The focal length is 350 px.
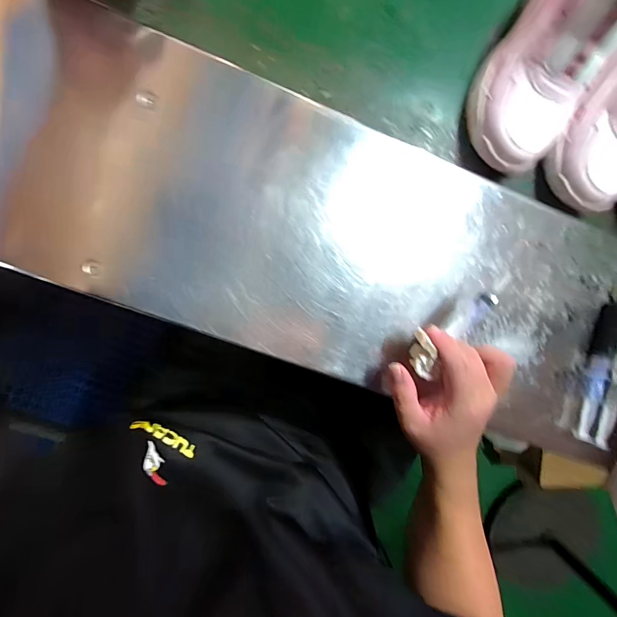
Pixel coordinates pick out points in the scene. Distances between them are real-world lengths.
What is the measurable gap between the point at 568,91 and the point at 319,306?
1.051 ft

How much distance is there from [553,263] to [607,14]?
0.20m

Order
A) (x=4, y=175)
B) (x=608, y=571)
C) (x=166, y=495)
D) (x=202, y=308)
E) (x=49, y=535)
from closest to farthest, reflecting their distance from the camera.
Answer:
(x=49, y=535) → (x=166, y=495) → (x=4, y=175) → (x=202, y=308) → (x=608, y=571)

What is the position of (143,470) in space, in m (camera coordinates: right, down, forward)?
(-0.119, 0.117, 0.255)

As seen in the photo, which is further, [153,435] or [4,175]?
[4,175]

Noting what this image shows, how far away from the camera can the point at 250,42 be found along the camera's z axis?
0.34 m

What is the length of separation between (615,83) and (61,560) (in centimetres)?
56.2

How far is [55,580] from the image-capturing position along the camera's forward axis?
170 millimetres

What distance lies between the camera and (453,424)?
0.982ft

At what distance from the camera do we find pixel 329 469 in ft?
1.17

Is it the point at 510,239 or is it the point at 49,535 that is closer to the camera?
the point at 49,535

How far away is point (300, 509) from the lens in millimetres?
319

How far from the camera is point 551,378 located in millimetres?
380

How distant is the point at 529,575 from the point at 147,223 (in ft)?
6.10

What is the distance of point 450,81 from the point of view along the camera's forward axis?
1.188 feet

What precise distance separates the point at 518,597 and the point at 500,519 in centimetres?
41.4

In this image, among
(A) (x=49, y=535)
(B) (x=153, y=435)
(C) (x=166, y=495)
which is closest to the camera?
(A) (x=49, y=535)

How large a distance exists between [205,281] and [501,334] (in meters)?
0.36

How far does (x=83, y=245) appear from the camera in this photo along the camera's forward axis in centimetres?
39.0

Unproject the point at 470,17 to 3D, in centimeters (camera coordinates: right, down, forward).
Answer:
(16.8, -30.2, 36.4)

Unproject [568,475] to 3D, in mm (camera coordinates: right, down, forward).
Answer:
(753, 485, 1018)

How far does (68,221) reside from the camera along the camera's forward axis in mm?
376

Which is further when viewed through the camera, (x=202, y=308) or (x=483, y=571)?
(x=202, y=308)
